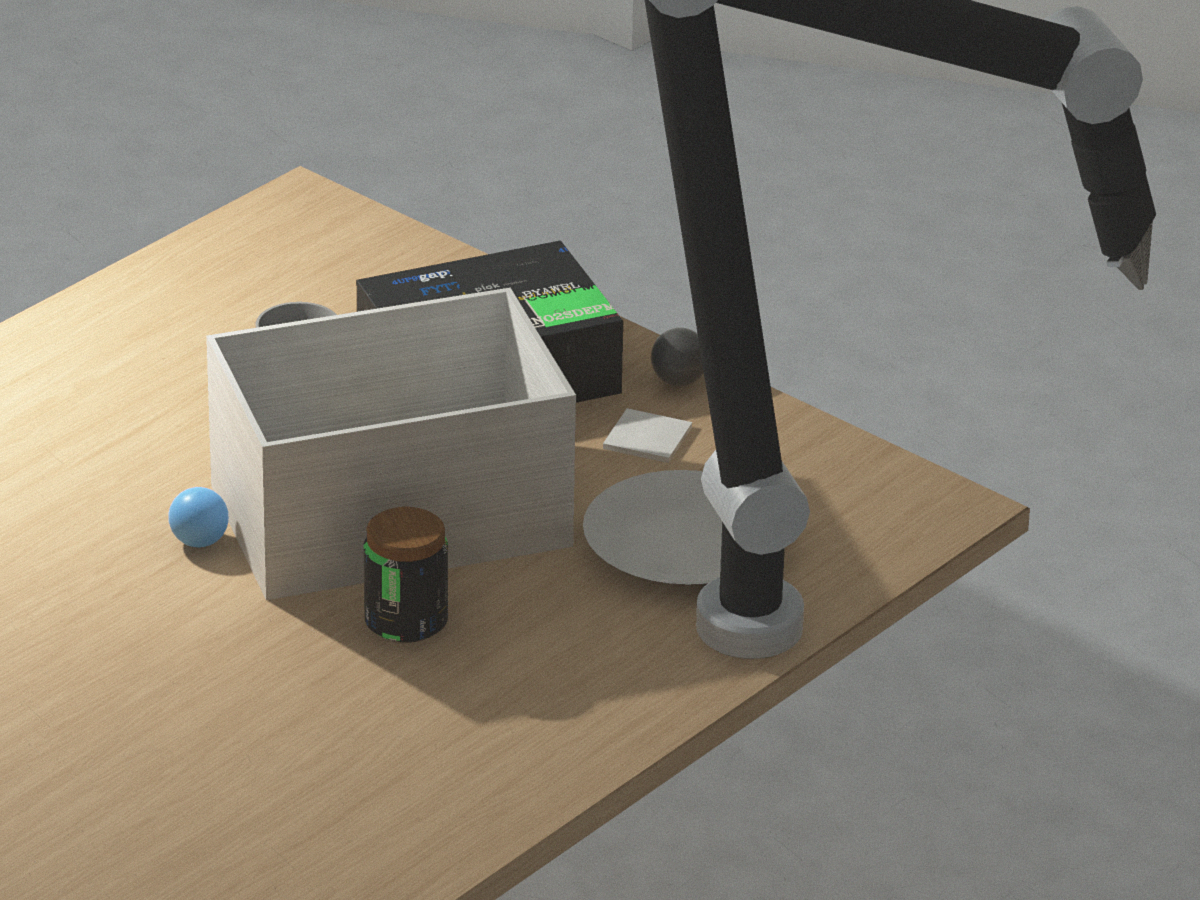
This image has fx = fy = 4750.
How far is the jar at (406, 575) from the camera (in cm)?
432.8
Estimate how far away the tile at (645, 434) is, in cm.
475.0
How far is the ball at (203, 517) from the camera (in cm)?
443.3
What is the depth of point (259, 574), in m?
4.418
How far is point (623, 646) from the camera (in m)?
4.357
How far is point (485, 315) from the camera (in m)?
4.557
